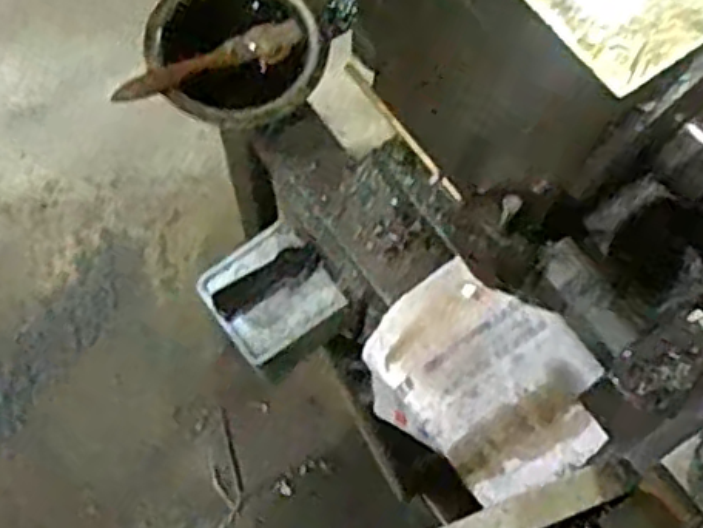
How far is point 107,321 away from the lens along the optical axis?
4.528 ft

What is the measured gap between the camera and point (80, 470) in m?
1.31

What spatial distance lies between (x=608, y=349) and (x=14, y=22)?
1408 mm

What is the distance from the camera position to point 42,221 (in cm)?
142.2

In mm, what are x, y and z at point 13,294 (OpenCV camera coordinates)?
(-555, 50, 1381)

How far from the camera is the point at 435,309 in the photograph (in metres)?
0.63

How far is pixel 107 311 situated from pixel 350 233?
2.699 feet

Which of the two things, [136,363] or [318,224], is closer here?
[318,224]

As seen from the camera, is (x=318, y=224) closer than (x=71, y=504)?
Yes

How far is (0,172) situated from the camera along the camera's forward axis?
1.44 metres

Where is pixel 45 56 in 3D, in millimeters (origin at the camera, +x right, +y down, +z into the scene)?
(-555, -377, 1529)

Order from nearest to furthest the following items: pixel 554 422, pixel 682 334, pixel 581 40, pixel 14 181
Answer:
pixel 581 40, pixel 682 334, pixel 554 422, pixel 14 181

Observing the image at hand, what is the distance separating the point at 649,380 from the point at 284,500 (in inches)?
35.88

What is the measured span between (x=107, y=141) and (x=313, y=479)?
664 mm

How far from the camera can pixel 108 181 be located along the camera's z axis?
1.45 meters

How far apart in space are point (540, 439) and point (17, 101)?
1.21m

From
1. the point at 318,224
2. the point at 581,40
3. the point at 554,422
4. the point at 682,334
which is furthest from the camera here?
the point at 318,224

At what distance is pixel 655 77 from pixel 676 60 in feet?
0.04

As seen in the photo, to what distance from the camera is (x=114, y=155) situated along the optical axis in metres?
1.46

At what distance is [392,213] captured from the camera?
66.2cm

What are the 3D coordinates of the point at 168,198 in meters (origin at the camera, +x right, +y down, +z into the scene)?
(-0.303, -0.109, 1.416)

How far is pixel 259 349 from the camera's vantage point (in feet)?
2.23
